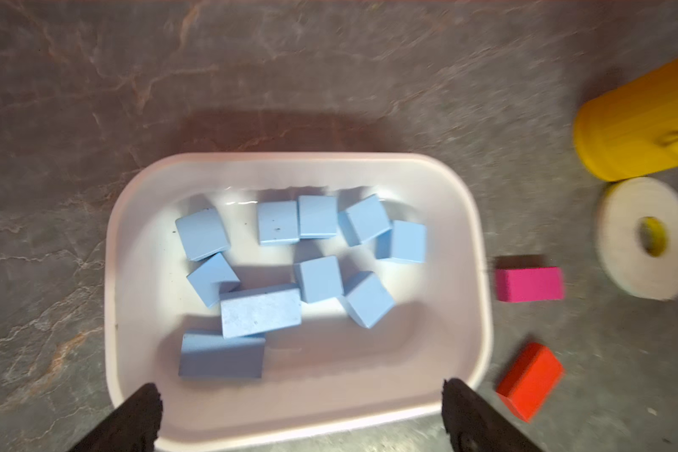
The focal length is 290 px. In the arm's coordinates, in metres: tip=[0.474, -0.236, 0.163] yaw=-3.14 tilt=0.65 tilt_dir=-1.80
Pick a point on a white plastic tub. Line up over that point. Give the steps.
White plastic tub: pixel (294, 159)
Spot straight below the gripper: (273, 332)
Offset right in the image: about 0.008 m
Offset up in the image: about 0.109 m
Image right, in the arm's axes = (cos(yaw), sin(yaw)) = (cos(-3.14), sin(-3.14)) = (-1.000, -0.002)
Image up, in the arm's axes = (-sin(yaw), cos(yaw)) = (0.002, -1.000)
Move = offset right * image right + offset up * image up = 0.008 * (-1.000, -0.002) + 0.109 * (0.002, -1.000) = (-0.008, -0.109) m
Target = tip + move = (0.474, -0.236) + (-0.008, -0.109) = (0.466, -0.345) m
Length of the move = sqrt((-0.008)^2 + (-0.109)^2) = 0.109 m
Already lined up (within 0.02 m)? 0.109 >= 0.02, so no
